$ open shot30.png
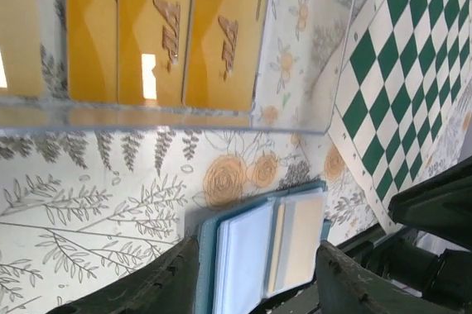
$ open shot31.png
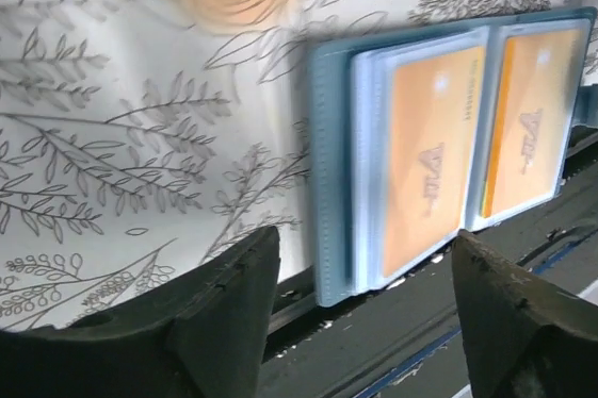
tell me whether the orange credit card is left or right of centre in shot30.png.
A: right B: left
B
